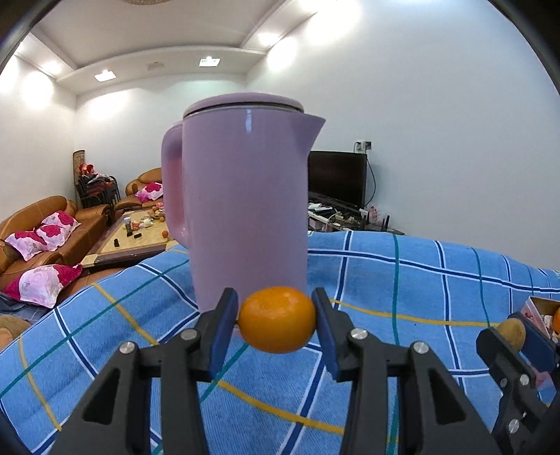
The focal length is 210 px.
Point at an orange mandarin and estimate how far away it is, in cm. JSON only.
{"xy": [278, 319], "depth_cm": 9.1}
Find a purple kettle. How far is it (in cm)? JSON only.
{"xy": [241, 196], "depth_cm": 16.2}
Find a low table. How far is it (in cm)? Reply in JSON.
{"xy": [150, 236], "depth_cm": 135.1}
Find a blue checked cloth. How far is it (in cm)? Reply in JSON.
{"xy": [420, 279], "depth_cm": 23.9}
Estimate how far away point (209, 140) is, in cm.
14.9
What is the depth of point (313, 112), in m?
2.051
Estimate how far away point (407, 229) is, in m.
1.352
